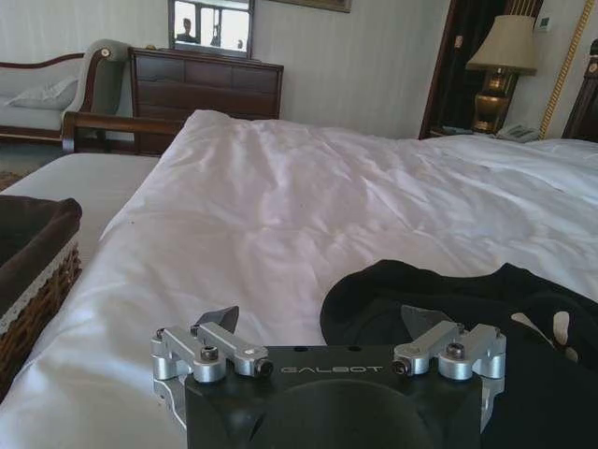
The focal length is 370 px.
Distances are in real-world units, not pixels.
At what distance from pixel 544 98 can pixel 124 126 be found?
2.445 meters

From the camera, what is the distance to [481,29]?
10.775ft

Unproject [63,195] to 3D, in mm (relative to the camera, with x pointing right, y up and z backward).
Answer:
(-653, 92, -1005)

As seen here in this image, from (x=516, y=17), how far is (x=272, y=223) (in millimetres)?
2486

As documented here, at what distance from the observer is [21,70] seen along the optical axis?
2809 mm

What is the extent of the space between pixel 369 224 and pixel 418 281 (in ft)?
0.776

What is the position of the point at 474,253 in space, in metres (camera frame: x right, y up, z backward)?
(0.262, -0.036, -0.553)

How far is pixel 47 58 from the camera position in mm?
2948

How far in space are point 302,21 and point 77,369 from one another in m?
3.545

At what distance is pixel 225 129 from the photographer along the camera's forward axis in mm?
1241

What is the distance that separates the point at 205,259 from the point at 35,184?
3.136 feet

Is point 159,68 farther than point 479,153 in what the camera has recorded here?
Yes

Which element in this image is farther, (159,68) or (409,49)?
(409,49)

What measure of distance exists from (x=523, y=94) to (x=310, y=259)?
2.698 metres

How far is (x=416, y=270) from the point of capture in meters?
0.423

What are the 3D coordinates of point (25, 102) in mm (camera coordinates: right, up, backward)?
(-1859, 858, -2466)

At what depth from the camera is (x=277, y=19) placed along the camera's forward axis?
3.164 m

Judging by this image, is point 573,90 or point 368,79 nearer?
point 573,90

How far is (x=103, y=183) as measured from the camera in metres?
1.126

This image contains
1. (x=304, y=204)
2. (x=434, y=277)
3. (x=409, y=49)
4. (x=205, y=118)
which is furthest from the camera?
(x=409, y=49)

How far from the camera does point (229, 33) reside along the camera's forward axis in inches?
122.38

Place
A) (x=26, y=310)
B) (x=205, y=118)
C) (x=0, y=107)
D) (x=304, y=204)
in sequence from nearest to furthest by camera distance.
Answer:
1. (x=26, y=310)
2. (x=304, y=204)
3. (x=205, y=118)
4. (x=0, y=107)

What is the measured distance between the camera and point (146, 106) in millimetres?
2804
